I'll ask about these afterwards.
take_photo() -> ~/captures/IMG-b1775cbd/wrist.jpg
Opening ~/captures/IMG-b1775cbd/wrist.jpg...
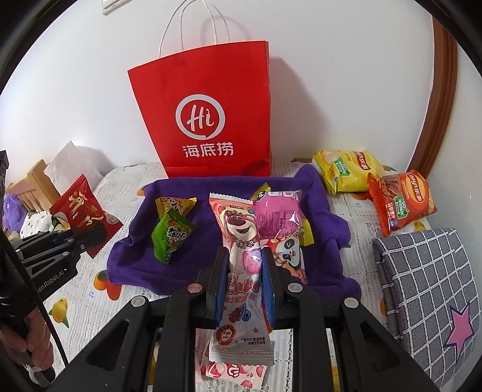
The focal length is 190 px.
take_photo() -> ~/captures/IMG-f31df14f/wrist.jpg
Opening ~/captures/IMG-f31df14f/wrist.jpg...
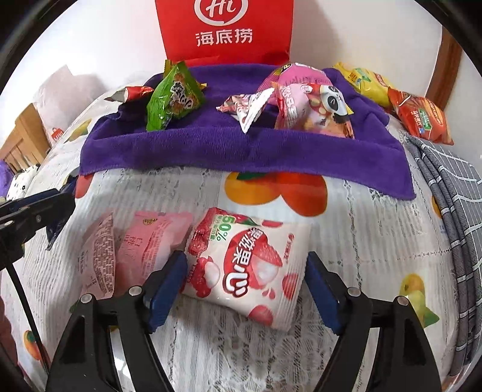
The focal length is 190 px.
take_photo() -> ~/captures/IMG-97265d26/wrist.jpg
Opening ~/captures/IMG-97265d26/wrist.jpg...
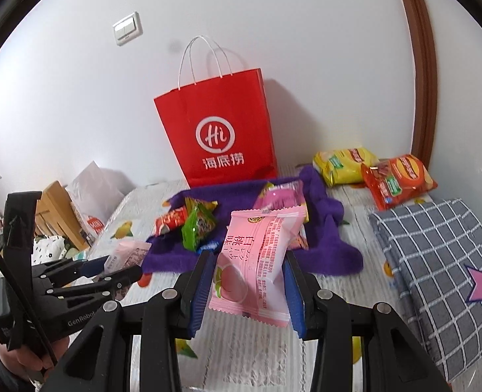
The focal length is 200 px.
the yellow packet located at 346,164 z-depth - 0.418 metres
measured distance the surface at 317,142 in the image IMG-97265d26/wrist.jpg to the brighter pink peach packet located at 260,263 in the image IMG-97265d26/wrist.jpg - 0.492 metres
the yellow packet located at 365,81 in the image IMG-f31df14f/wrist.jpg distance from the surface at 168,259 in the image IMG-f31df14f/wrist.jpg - 0.383 metres
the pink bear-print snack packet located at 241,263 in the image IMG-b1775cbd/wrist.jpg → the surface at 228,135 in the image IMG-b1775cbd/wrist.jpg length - 0.243 metres
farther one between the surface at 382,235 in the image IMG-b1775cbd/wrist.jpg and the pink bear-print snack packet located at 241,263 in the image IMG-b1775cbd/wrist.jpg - the surface at 382,235 in the image IMG-b1775cbd/wrist.jpg
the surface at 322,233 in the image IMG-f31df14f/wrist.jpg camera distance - 0.126 metres
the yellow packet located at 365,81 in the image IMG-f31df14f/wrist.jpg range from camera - 0.224 metres
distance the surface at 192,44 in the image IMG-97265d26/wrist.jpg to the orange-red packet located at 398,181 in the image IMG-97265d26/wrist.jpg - 0.572 metres
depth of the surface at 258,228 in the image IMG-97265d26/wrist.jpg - 0.123 metres
